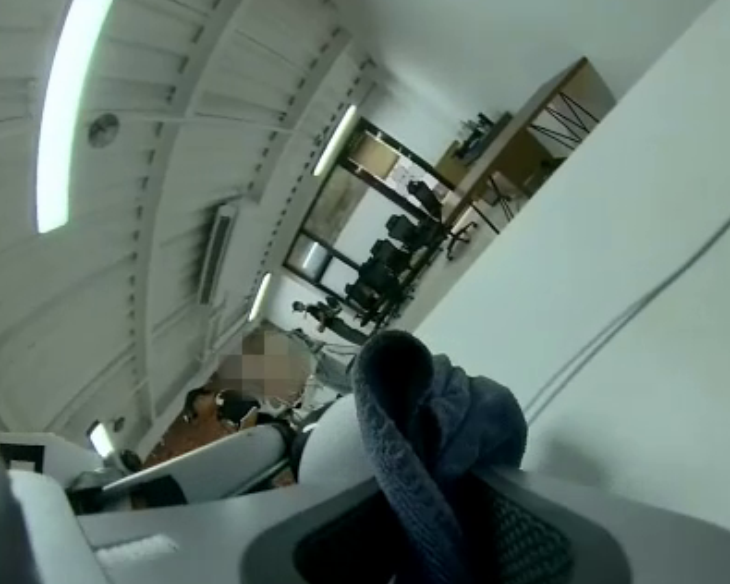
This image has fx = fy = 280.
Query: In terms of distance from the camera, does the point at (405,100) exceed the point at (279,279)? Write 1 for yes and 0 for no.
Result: 0
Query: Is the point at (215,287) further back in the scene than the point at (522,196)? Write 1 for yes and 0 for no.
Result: 1
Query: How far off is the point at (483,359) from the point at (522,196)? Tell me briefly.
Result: distance from the point at (522,196) to the point at (483,359) is roughly 2.89 meters
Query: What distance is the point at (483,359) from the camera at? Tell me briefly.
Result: Relative to the camera, the point at (483,359) sits at a depth of 0.22 meters.
